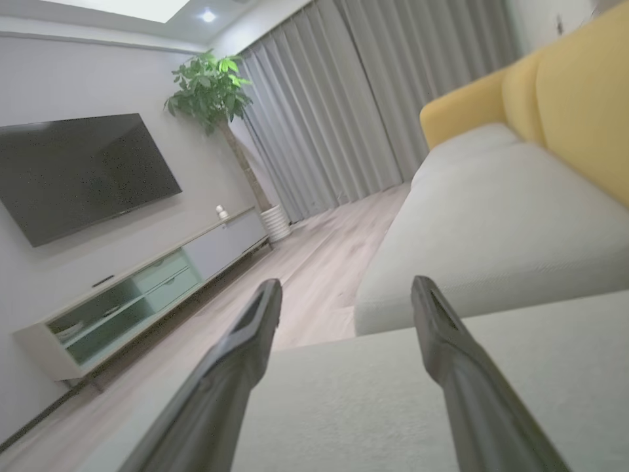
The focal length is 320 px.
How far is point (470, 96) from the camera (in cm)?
244.6
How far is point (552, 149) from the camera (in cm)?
122.4
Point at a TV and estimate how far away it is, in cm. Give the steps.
Location: (75, 171)
Opposite edges: (54, 121), (93, 224)
Apparent size = sqrt((93 - 54)^2 + (224 - 121)^2) = 110 px
Physical size ≈ 74.3 cm
Depth = focal length * physical size / apparent size = 320 * 74.3 / 110 = 216.1 cm
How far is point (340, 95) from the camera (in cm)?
363.5
